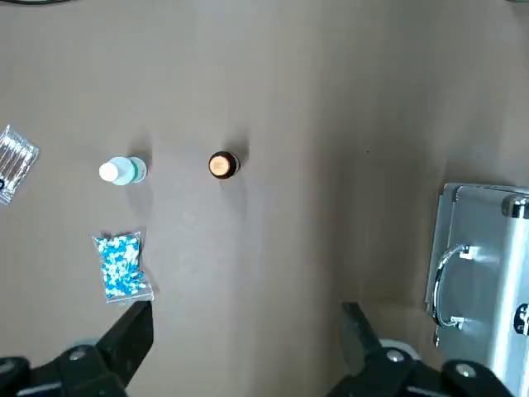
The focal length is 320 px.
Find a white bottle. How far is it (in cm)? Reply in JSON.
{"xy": [121, 171], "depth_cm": 50.0}
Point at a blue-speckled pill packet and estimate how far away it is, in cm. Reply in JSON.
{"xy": [126, 283], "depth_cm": 60.4}
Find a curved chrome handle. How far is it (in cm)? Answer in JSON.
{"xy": [461, 248], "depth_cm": 40.4}
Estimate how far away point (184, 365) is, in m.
0.631
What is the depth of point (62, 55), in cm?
55.8
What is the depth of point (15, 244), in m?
0.603
